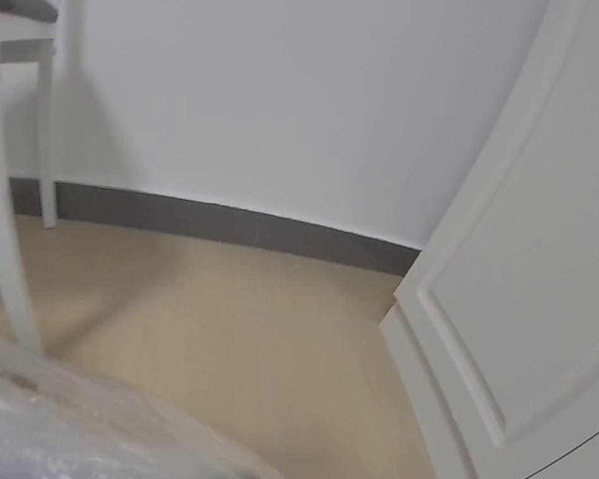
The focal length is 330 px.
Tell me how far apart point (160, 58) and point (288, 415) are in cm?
63.3

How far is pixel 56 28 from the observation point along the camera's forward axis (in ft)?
1.343

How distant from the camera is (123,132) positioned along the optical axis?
0.582 meters

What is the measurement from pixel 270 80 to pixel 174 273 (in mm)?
408

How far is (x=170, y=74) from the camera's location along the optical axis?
21.69 inches

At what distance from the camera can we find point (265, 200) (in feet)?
2.399

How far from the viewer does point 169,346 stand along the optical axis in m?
0.458

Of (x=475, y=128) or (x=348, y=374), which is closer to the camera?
(x=348, y=374)

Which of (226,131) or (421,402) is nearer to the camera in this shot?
(421,402)

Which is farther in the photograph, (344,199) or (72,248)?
(344,199)

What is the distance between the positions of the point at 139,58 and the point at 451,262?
634 mm

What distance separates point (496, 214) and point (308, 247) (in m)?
0.441

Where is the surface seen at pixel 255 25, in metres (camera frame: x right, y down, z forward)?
(-0.061, -0.377, 0.542)

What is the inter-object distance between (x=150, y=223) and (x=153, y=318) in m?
0.272

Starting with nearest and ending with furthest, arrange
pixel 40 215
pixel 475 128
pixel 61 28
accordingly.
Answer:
pixel 61 28
pixel 40 215
pixel 475 128

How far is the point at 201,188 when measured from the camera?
684 millimetres

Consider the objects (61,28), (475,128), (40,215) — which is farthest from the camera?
(475,128)

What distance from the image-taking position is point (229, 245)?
2.477 ft

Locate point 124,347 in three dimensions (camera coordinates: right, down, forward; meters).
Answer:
(-0.258, 0.155, 0.423)

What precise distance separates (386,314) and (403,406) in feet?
0.816

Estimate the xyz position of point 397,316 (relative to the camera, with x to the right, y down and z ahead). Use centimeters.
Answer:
(19.8, 14.6, 64.3)

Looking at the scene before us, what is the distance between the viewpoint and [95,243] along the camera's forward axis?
1.953 ft

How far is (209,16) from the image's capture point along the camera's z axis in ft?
1.690
